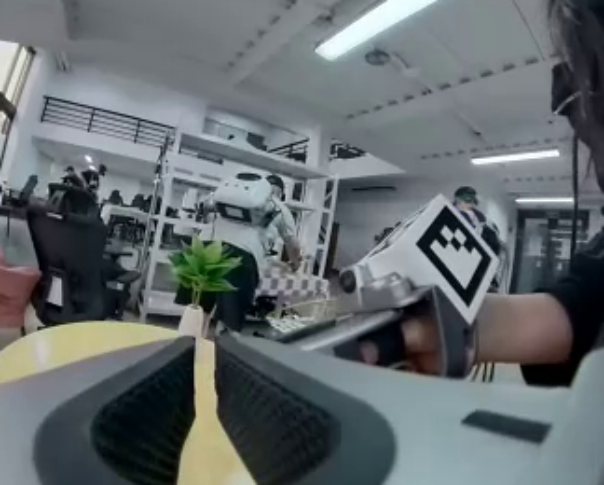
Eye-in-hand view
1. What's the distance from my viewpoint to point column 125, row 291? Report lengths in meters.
1.530 meters
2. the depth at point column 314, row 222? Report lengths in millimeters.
3883 millimeters
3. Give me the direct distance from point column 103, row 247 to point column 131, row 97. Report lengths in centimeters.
548.3 centimeters
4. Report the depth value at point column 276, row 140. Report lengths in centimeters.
671.0 centimeters
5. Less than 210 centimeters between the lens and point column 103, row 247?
yes
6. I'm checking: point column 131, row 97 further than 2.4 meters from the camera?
yes
